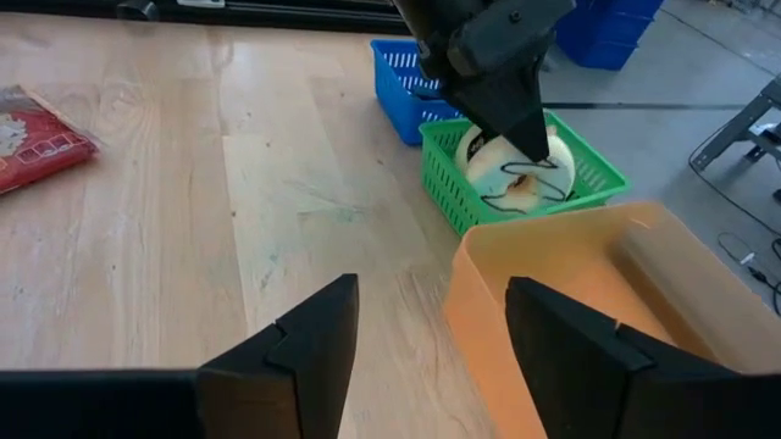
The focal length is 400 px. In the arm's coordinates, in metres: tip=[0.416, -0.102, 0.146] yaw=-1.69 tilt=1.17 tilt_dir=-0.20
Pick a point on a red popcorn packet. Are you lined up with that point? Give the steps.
Red popcorn packet: pixel (42, 146)
Going straight down, the gripper lands: below the picture
Gap right in the picture: about -0.238 m
Gap up in the picture: about 0.164 m
Picture right, in the arm's axes = (cos(yaw), sin(yaw)) = (cos(-1.69), sin(-1.69)) = (-0.119, -0.993)
Picture up, in the arm's axes = (-sin(yaw), cos(yaw)) = (0.993, -0.119)
Move = gap right * picture right + gap up * picture up = -0.238 * (-0.119, -0.993) + 0.164 * (0.993, -0.119) = (0.191, 0.217) m
New position = tip + move = (0.416, -0.102) + (0.191, 0.217) = (0.607, 0.115) m
Length of the move = sqrt(0.191^2 + 0.217^2) = 0.289 m
Lined up (within 0.02 m)? 0.289 >= 0.02, so no
